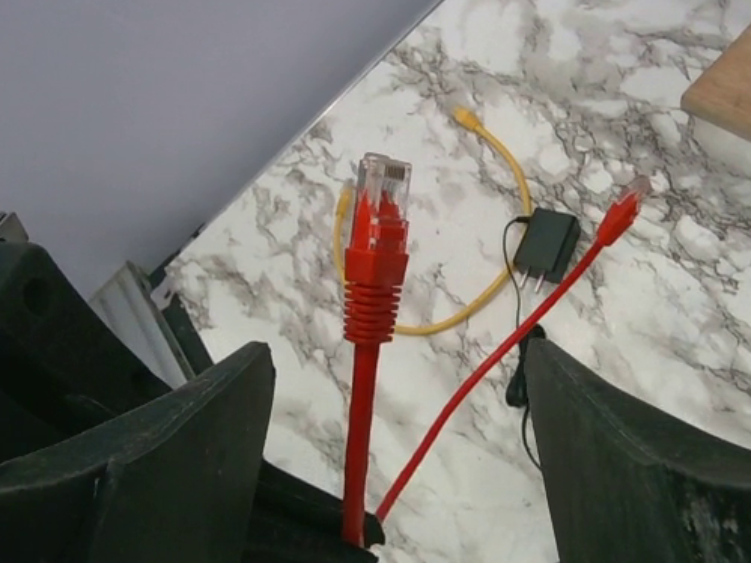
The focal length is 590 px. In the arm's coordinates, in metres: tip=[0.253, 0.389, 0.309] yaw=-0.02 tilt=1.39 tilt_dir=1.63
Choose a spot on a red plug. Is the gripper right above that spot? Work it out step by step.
Red plug: at (377, 255)
Going straight down, the gripper lands at: (398, 355)
Error right in the image ~ 0.008 m (as if seen from straight overhead; perspective puts the point's pixel left of the landing spot)
Error up in the image ~ 0.013 m
Image right, in the arm's axes = (cos(yaw), sin(yaw)) = (cos(-0.02), sin(-0.02)) = (1.000, -0.020)
Image up, in the arm's axes = (-sin(yaw), cos(yaw)) = (0.020, 1.000)
Move = error right * image right + error up * image up = 0.008 * (1.000, -0.020) + 0.013 * (0.020, 1.000) = (0.008, 0.013) m
Goal = tip + move = (0.253, 0.389) + (0.008, 0.013) = (0.261, 0.402) m
Distance to move = sqrt(0.008**2 + 0.013**2) = 0.015 m
Lined up (within 0.02 m)? 0.015 < 0.02, so yes
